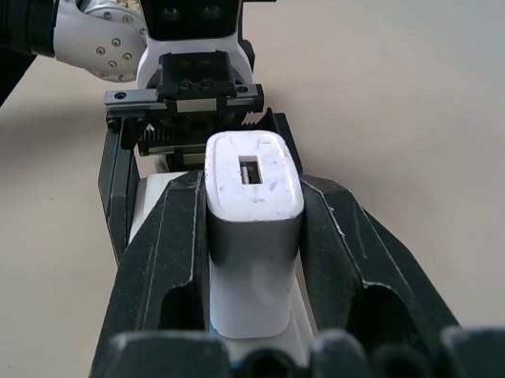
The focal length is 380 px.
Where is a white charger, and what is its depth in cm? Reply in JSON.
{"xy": [253, 235], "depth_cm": 8.2}
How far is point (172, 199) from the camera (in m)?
0.078
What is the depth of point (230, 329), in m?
0.104
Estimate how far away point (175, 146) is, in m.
0.178
